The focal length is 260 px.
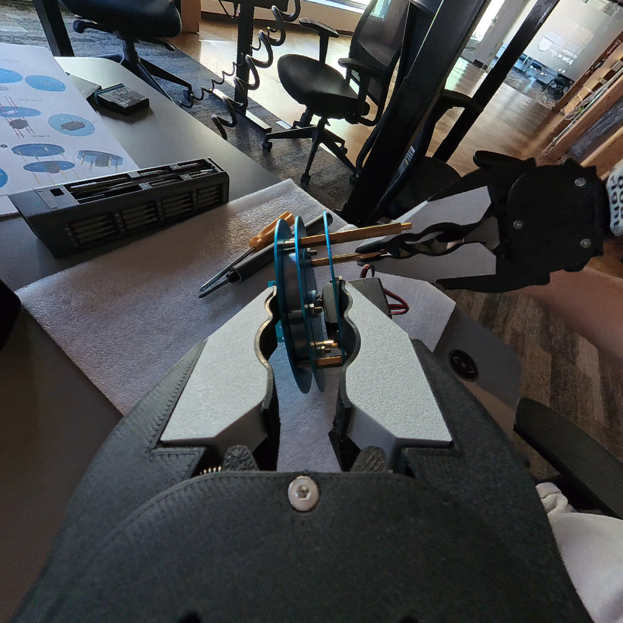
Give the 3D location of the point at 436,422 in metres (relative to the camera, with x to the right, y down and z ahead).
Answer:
(0.032, 0.028, 0.067)

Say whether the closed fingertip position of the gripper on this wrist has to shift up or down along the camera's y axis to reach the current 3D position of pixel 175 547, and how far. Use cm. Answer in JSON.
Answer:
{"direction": "down", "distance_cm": 5.4}

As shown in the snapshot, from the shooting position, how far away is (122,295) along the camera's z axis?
0.689 ft

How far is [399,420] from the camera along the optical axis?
0.067 meters

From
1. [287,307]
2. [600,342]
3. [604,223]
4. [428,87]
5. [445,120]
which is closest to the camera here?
[287,307]

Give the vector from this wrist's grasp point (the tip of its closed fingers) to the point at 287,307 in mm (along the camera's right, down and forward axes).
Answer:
(-11, 12, -23)

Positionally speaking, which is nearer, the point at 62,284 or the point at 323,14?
the point at 62,284

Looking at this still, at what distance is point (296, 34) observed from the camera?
3672mm

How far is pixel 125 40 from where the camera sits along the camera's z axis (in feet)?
4.383

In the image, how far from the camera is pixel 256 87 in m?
0.538

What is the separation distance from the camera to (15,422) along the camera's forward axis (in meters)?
0.152

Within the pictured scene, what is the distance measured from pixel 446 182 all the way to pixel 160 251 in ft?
4.217

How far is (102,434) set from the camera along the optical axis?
0.161m

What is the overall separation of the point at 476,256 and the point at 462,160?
3.380 metres

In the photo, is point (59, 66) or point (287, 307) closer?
point (287, 307)

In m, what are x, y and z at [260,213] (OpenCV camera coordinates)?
(-0.062, -0.118, 0.314)

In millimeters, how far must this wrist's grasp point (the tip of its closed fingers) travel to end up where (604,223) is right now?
199

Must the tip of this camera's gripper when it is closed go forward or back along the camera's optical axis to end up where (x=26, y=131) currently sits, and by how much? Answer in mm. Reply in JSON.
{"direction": "forward", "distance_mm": 120}

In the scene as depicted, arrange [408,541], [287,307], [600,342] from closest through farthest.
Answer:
[408,541]
[287,307]
[600,342]

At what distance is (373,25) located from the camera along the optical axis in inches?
57.49

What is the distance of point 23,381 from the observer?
0.164 metres

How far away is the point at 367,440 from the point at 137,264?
0.243m

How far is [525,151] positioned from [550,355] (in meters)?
3.943

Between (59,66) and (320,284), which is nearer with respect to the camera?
(320,284)

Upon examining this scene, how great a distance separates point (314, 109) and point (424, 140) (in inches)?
37.78

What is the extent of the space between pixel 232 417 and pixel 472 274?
0.198m

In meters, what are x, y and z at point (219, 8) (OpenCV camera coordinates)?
(-1.019, -3.362, 2.905)
